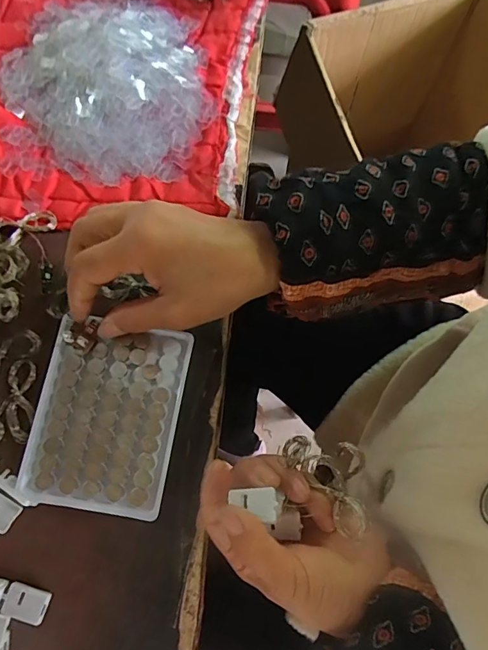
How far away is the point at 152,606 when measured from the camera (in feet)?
0.898

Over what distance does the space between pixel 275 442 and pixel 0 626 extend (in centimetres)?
77.9

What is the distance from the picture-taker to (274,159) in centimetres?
124.0

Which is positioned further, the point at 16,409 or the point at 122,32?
the point at 122,32

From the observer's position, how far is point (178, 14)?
1.390 feet

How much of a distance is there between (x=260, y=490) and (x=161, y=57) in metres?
0.353

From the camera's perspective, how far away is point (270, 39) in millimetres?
1427

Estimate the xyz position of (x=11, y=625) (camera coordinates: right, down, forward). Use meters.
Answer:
(-0.149, 0.194, 0.267)

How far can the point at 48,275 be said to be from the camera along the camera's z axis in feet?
1.101

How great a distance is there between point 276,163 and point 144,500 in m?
1.104

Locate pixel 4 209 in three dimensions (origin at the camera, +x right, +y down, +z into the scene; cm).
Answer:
(-18.3, -8.6, 35.8)

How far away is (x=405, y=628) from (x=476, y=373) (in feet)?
0.473

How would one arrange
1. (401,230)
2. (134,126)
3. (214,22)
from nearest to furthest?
(401,230), (134,126), (214,22)

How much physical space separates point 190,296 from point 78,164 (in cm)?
17.9

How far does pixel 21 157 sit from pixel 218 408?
0.255m

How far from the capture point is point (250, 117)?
40.1 centimetres

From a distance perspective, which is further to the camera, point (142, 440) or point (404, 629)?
point (142, 440)

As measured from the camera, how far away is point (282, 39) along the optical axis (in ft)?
4.701

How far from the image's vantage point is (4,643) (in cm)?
26.1

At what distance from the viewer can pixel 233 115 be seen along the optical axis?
0.395 m

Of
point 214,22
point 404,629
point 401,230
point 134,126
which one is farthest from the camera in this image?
point 214,22

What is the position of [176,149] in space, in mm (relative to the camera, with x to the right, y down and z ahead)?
(-54, -140, 382)
